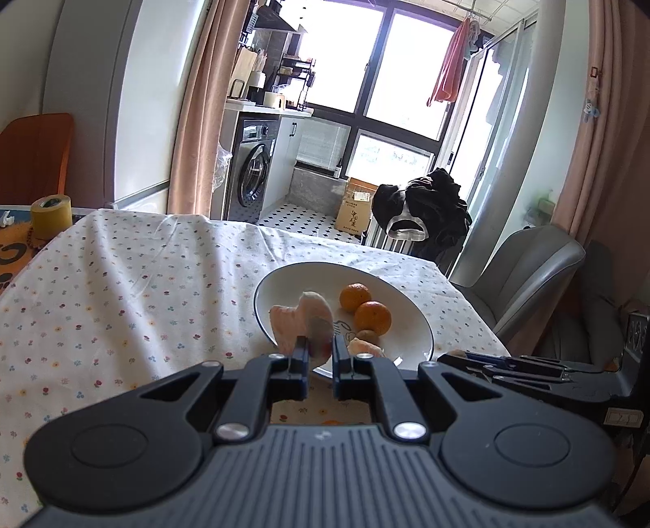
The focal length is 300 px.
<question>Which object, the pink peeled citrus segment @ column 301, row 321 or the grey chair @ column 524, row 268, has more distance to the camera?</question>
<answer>My answer is the grey chair.</answer>
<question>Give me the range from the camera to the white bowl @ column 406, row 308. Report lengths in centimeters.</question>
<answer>Looks like 38.2 cm.</answer>
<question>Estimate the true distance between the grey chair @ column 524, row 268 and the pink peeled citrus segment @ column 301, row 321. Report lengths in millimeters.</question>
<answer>roughly 1219 mm</answer>
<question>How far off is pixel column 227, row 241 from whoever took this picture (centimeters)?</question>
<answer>Around 47.0 cm.</answer>
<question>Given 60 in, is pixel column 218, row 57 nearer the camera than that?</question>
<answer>yes</answer>
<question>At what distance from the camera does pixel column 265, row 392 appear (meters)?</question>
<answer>About 0.077 m.</answer>
